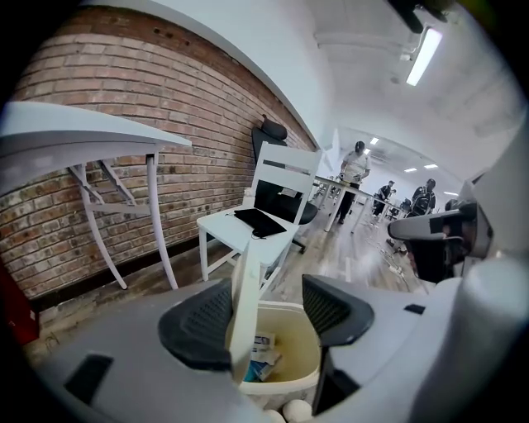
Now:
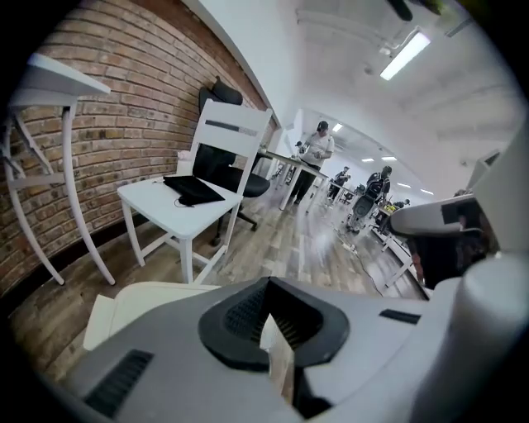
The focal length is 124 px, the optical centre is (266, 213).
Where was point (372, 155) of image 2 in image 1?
[414, 164]
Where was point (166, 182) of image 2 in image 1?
[237, 215]
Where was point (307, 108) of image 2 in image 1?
[343, 127]
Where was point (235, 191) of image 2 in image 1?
[292, 221]
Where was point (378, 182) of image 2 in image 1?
[425, 197]
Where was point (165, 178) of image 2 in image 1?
[235, 212]
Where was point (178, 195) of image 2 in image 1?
[251, 228]
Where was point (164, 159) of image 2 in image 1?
[224, 190]
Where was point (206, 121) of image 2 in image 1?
[263, 161]
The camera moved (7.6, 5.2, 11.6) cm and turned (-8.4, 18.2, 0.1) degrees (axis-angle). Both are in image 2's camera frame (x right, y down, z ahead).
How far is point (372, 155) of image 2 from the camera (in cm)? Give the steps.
Match in image 1: (414, 164)
Lens distortion: too large to triangulate
Depth ≈ 441.0 cm
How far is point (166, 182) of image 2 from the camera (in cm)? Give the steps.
Match in image 1: (237, 215)
Lens distortion: too large to triangulate
Depth ≈ 42.0 cm
